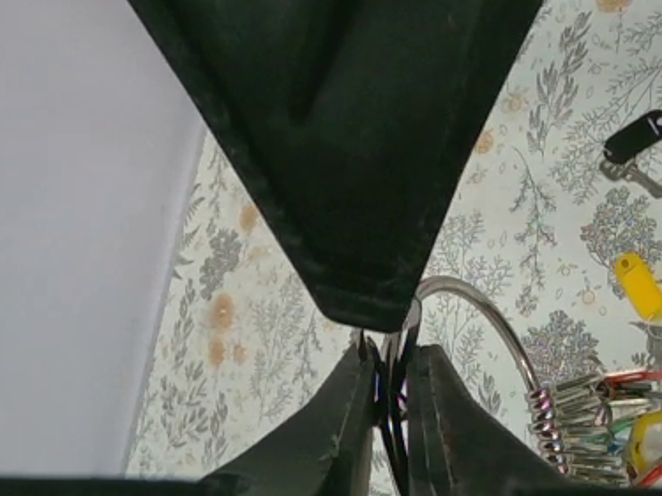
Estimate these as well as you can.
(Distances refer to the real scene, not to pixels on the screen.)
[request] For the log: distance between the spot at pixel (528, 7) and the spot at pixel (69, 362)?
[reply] Approx. 796 millimetres.
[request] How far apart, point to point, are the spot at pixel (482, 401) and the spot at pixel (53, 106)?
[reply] Approx. 525 millimetres.
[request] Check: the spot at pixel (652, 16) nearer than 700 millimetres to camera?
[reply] Yes.
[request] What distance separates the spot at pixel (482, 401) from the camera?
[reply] Approx. 503 millimetres.
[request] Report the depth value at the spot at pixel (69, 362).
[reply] Approx. 795 millimetres.
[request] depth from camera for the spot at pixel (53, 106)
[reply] Approx. 734 millimetres.
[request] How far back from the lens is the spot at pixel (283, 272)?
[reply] Approx. 683 millimetres.
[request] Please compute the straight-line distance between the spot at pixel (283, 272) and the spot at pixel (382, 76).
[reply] Approx. 598 millimetres.
